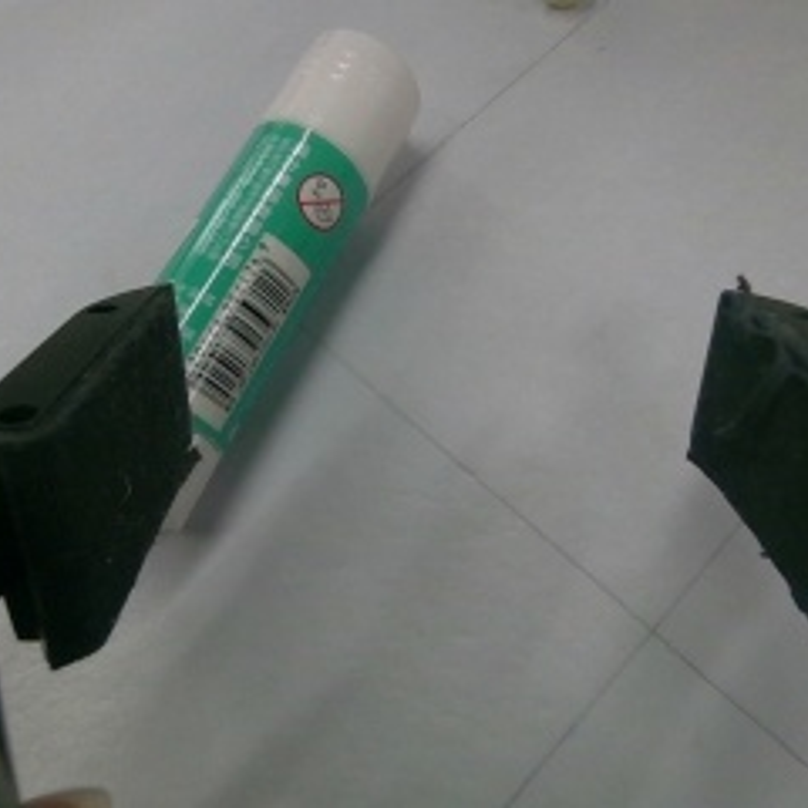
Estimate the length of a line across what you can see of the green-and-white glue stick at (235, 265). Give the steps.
True size: about 2.3 cm
Edges: (188, 239), (309, 306)
Apparent size = sqrt((309 - 188)^2 + (306 - 239)^2) = 138 px
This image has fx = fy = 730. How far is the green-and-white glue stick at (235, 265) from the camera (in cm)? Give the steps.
Depth = focal length * true size / apparent size = 730 * 2.3 / 138 = 12.2 cm
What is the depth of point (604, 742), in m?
0.107
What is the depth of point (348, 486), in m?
0.128
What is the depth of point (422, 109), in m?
0.162
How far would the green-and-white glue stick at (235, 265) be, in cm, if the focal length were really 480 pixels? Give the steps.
Depth = focal length * true size / apparent size = 480 * 2.3 / 138 = 8.0 cm
